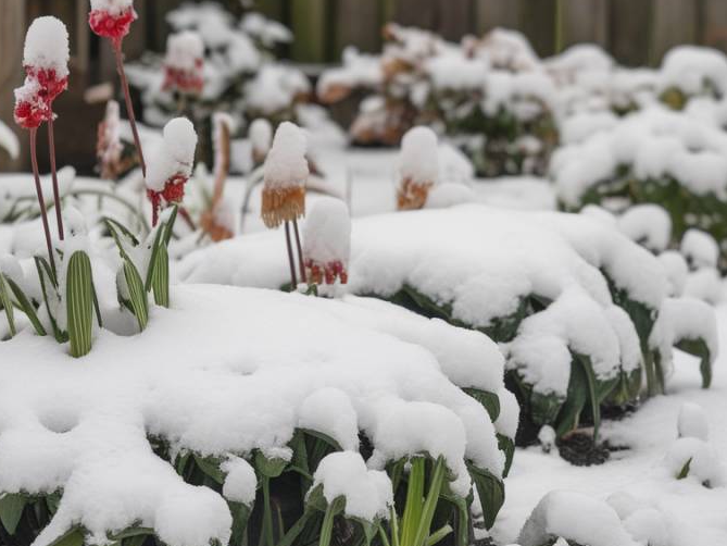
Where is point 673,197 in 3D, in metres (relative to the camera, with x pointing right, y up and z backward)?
(0.94, 0.23, -4.98)

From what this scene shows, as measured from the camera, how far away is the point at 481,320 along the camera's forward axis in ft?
10.3

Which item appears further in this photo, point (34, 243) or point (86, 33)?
point (86, 33)

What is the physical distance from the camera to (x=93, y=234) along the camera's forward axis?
4095 mm

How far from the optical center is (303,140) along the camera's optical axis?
2876 mm

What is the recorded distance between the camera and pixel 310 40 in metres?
7.56

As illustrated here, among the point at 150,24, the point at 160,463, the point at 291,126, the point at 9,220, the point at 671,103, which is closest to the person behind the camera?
the point at 160,463

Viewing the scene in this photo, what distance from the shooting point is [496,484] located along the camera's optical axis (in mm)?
2647

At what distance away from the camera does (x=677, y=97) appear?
5837 millimetres

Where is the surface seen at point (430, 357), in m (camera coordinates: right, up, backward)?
(0.11, -0.14, -2.68)

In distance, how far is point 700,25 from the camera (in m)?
7.48

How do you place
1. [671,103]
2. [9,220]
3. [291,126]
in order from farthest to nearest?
[671,103]
[9,220]
[291,126]

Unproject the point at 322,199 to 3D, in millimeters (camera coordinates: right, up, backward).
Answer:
(-75, 132, -2930)

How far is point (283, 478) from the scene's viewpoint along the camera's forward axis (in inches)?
101

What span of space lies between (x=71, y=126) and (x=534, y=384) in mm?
3846

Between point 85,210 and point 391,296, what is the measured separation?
5.35 ft

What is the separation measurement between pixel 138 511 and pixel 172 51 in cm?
228

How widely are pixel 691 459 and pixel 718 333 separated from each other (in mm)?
1399

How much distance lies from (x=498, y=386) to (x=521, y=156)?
3849 millimetres

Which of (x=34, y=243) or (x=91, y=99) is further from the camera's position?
(x=91, y=99)

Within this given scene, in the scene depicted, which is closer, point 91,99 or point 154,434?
point 154,434

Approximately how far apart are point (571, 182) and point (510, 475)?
2.08 m

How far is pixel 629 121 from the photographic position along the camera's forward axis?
523cm
